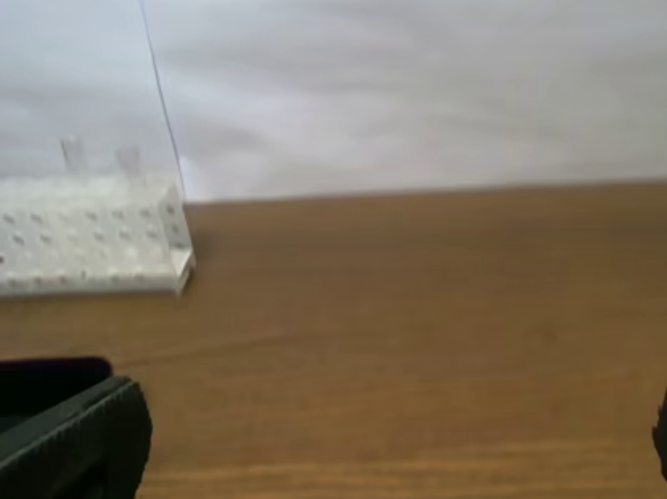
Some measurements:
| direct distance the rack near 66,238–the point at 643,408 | 46.2 cm |
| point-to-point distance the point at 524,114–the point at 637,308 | 27.4 cm |
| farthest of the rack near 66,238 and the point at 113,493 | The rack near 66,238 |
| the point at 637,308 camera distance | 40.0 cm |
